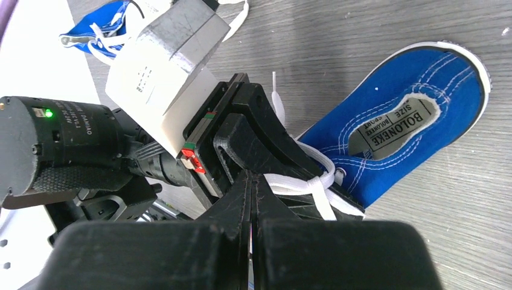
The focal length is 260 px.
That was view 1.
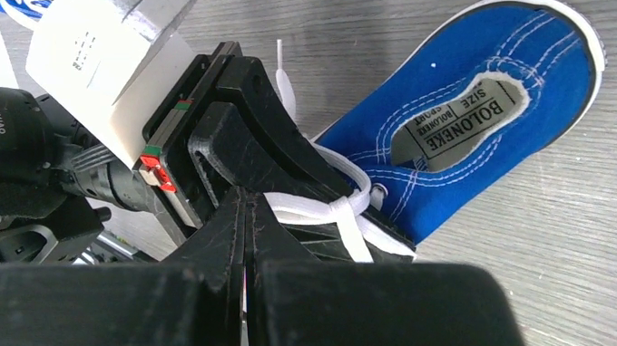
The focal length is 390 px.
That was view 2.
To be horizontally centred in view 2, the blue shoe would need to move left.
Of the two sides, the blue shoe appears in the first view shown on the right.
